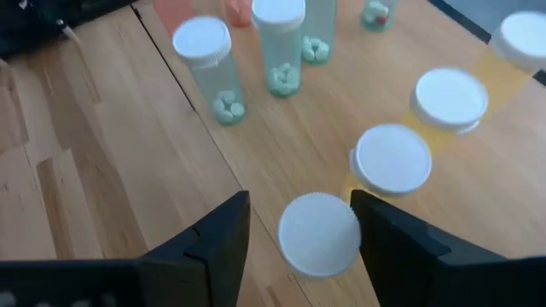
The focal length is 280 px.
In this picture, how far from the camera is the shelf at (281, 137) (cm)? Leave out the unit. 17.0
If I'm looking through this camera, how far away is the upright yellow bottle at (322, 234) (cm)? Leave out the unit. 8.3
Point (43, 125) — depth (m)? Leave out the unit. 0.367
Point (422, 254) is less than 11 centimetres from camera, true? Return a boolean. true
